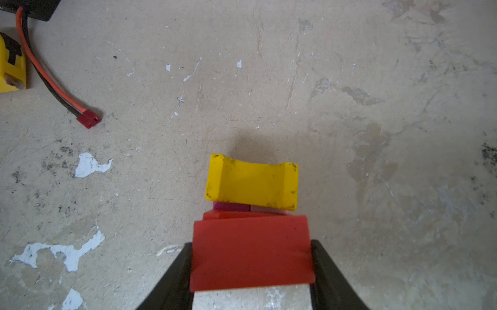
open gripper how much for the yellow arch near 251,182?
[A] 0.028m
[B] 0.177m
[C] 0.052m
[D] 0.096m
[A] 0.028m
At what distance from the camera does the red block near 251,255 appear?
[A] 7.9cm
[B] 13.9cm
[A] 7.9cm
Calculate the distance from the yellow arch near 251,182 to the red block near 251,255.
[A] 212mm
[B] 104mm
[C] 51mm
[C] 51mm
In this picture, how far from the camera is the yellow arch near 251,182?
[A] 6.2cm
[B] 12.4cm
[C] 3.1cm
[B] 12.4cm
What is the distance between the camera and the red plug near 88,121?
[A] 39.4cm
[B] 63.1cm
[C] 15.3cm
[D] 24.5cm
[C] 15.3cm
